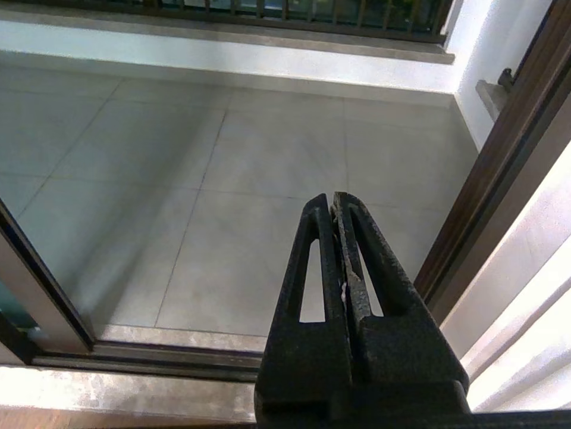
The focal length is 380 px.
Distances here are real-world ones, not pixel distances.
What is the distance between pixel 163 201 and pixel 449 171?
47.10 inches

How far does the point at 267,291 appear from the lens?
1248mm

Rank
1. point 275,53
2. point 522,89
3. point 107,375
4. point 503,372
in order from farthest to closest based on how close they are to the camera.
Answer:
1. point 275,53
2. point 107,375
3. point 503,372
4. point 522,89

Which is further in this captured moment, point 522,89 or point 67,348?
point 67,348

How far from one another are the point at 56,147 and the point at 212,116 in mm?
675

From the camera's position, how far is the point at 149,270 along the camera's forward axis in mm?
1293

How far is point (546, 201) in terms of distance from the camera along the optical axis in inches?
18.05

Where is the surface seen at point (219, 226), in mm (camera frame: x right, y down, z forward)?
(-243, 44, 1415)

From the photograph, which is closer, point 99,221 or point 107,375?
point 107,375

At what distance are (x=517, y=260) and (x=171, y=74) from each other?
77.57 inches

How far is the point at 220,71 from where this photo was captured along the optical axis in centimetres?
207.7

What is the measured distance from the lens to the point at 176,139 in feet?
5.66

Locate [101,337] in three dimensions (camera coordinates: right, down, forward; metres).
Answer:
(-0.545, 0.363, 1.153)

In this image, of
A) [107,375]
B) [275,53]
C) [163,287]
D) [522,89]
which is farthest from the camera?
[275,53]

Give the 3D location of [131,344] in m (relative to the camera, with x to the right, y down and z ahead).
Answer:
(-0.450, 0.377, 1.132)

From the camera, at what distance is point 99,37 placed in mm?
1996

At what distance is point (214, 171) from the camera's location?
5.255 ft

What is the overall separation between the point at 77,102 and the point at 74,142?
30.1cm

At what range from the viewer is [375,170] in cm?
163.6

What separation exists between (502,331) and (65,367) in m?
1.09

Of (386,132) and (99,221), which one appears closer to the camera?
(99,221)

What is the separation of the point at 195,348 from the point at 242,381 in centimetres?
18.4

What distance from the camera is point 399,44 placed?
1.95 meters
